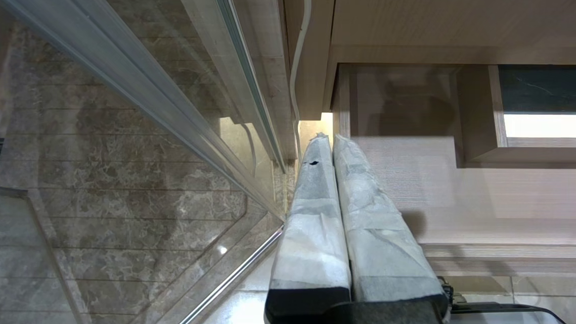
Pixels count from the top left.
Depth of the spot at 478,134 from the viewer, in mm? 549 mm.
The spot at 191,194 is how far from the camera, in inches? 33.0 in.
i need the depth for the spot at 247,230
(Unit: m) 0.808 m.
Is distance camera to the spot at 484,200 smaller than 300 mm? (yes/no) No.
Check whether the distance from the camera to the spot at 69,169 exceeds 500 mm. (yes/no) Yes.
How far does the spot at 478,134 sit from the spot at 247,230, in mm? 544 mm.
